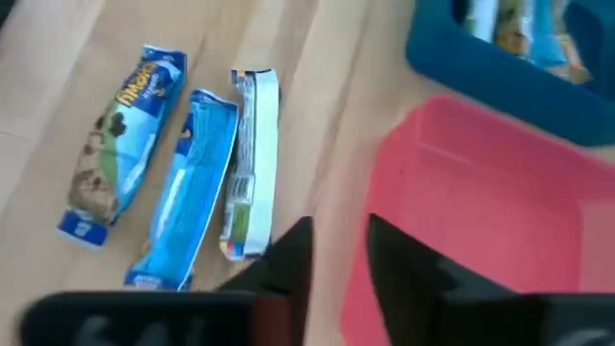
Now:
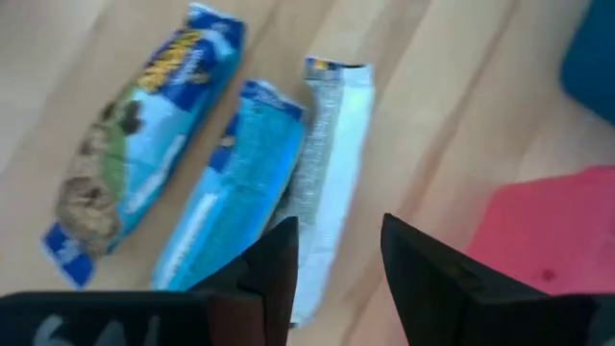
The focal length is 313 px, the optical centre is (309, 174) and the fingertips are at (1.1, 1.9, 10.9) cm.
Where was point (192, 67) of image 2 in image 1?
[153, 86]
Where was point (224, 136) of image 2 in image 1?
[183, 131]
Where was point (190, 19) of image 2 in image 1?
[145, 56]
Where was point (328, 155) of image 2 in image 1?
[255, 129]
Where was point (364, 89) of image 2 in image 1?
[274, 86]
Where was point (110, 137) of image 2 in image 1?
[105, 140]
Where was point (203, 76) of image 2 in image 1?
[162, 91]
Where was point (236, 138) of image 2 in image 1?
[192, 130]
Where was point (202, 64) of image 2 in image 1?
[159, 84]
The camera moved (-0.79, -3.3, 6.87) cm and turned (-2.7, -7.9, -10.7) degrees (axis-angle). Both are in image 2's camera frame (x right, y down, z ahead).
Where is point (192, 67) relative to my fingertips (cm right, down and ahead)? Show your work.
In image 1: (153, 86)
Lens distortion: small
Corrected for the turn = (153, 86) rotated by (2.7, 7.9, 10.7) degrees = (221, 52)
Shift in x = 221 - 192 = 29 px
Pixels from centre = 221 - 309 = -88 px
Depth = (focal length * move right - pixels from centre * move ahead) / shift = (313 * (-0.79) - (-88) * 6.87) / 29 = (-247.27 - (-604.56)) / 29 = 357.29 / 29 = 12.3 cm
Right of the camera = (x - centre x) * depth / focal length = (192 - 309) * 12.3 / 313 = -4.6 cm
Down from the camera = (y - centre y) * depth / focal length = (67 - 174) * 12.3 / 313 = -4.2 cm
Offset = (right, down, depth) - fingertips = (-4.6, -4.2, 12.3) - (1.1, 1.9, 10.9) = (-5.7, -6.1, 1.4) cm
Is that point where the fingertips would close? no
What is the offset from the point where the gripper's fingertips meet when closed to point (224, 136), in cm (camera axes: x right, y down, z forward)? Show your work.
In image 1: (183, 131)
Lens distortion: small
Corrected for the turn = (183, 131) rotated by (2.7, 7.9, 10.7) degrees = (241, 100)
Shift in y = 100 - 136 = -36 px
Pixels from centre = 100 - 174 = -74 px
Depth = (focal length * move down - pixels from centre * move ahead) / shift = (313 * (-3.3) - (-74) * 6.87) / (-36) = (-1032.9 - (-508.38)) / (-36) = -524.52 / (-36) = 14.6 cm
Right of the camera = (x - centre x) * depth / focal length = (224 - 309) * 14.6 / 313 = -4.0 cm
Down from the camera = (y - centre y) * depth / focal length = (136 - 174) * 14.6 / 313 = -1.8 cm
Offset = (right, down, depth) - fingertips = (-4.0, -1.8, 14.6) - (1.1, 1.9, 10.9) = (-5.1, -3.7, 3.7) cm
Is that point where the fingertips would close? no
